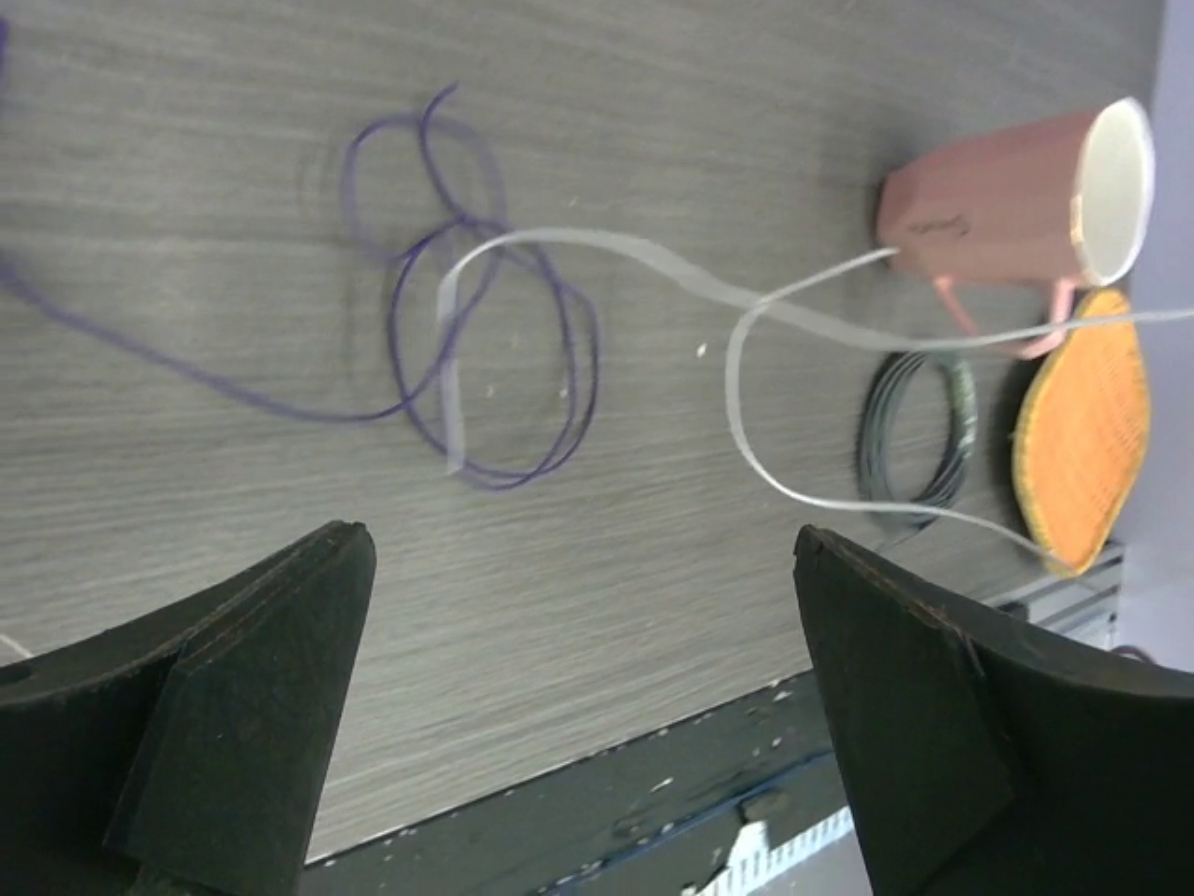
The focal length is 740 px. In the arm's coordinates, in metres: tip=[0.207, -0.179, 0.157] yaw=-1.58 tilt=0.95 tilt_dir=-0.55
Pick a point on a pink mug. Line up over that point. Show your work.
Pink mug: at (1041, 204)
Going straight down, the gripper lands at: (355, 467)
Offset right in the image: about 0.280 m
Offset up in the image: about 0.111 m
Image right, in the arm's axes = (cos(yaw), sin(yaw)) = (cos(-1.58), sin(-1.58)) = (-0.009, -1.000)
Image up, in the arm's axes = (-sin(yaw), cos(yaw)) = (1.000, -0.009)
Move = offset right * image right + offset up * image up = 0.280 * (-0.009, -1.000) + 0.111 * (1.000, -0.009) = (0.108, -0.281) m
New position = tip + move = (0.207, -0.179) + (0.108, -0.281) = (0.315, -0.460) m
Length of the move = sqrt(0.108^2 + (-0.281)^2) = 0.301 m
Lined up before moving (within 0.02 m)? 0.301 >= 0.02, so no
